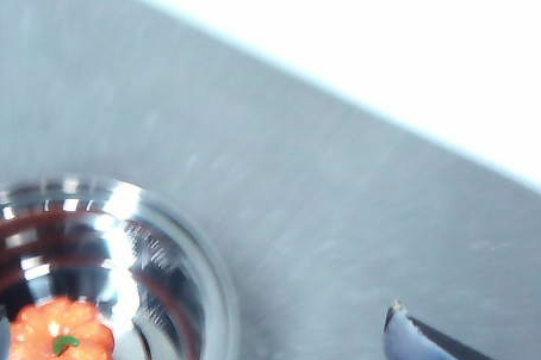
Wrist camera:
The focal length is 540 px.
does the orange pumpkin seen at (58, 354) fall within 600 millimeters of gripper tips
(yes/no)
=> yes
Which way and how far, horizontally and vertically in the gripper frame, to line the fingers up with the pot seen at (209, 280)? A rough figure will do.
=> right: 8 millimeters, then down: 106 millimeters
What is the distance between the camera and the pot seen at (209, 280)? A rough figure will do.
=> 378 millimeters
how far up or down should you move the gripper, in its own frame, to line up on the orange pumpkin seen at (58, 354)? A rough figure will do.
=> down: 142 millimeters
